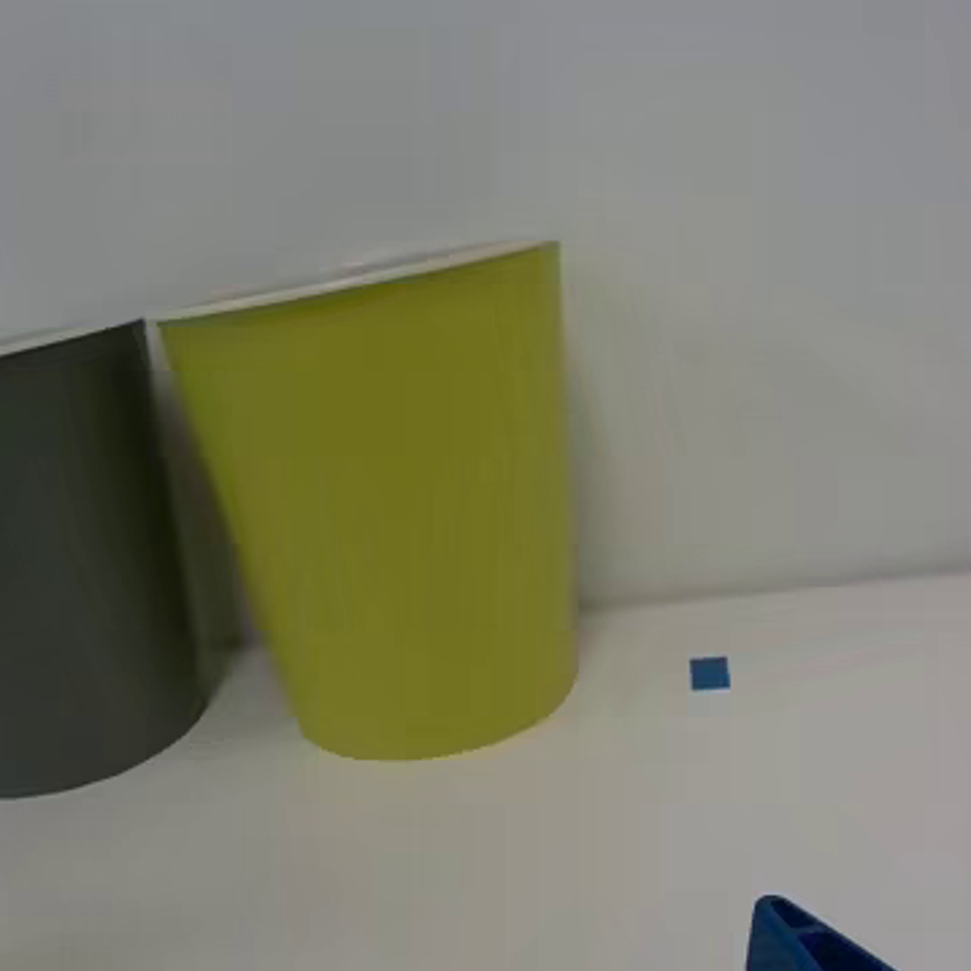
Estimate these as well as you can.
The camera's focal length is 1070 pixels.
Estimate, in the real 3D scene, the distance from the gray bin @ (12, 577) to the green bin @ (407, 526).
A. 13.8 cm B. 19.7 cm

B.

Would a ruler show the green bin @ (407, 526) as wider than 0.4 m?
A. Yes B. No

B.

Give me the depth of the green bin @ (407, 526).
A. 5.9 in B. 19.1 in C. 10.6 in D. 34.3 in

B.

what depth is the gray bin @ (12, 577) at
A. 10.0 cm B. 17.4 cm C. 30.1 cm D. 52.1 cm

D.

